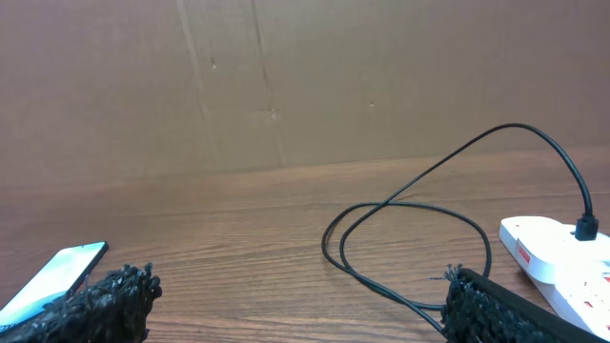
Query: If I exchange the positions of the phone located at 58,279 and the connector located at 587,224, which way does the phone located at 58,279 travel in this photo, right or left?
Result: Right.
Query: Which side of the phone located at 58,279, right or left, should a spoon go if it must sit between the phone located at 58,279 and the connector located at 587,224 in the picture?
Result: Right.
Query: If the two objects were slid sideways until they lined up along the camera's line of sight, which would be blocked from view, the power strip located at 564,263 or the phone located at 58,279?
Result: The phone.
Query: Should a planner that only sees the right half of the picture be able to grasp the power strip located at 564,263?
Result: Yes.
